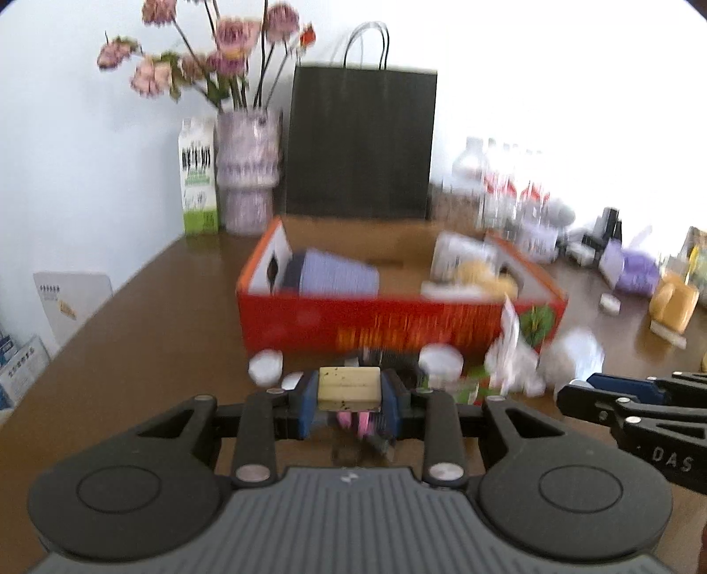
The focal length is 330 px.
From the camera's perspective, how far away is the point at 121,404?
229 millimetres

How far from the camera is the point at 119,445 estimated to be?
58 millimetres

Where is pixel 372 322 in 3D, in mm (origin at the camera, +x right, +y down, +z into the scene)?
(19, 23, 287)

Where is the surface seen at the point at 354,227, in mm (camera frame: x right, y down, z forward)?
(6, -100, 478)

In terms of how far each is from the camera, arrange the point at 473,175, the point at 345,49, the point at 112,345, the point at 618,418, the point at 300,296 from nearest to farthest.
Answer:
the point at 618,418
the point at 300,296
the point at 112,345
the point at 345,49
the point at 473,175

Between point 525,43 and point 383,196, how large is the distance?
20.15 inches

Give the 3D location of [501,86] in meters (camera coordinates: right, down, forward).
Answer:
(0.326, -0.451, 0.552)

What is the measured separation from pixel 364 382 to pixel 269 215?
0.545 metres

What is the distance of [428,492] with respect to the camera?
53 mm

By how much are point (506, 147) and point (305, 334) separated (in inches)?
23.44

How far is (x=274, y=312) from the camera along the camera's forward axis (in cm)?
28.0

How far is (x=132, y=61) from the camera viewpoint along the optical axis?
0.502 m

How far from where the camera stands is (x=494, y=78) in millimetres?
544

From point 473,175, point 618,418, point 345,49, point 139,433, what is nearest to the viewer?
point 139,433

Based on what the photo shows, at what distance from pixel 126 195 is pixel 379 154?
24.72 inches

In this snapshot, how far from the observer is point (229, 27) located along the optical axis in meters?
0.338

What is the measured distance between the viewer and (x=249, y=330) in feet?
0.952

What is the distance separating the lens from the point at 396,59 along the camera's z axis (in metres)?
0.539

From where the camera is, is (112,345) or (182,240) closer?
(112,345)

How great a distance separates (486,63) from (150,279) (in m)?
0.762

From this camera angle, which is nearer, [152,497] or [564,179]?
[152,497]

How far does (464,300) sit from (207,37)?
0.723 metres

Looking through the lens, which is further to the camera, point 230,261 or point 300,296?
point 230,261
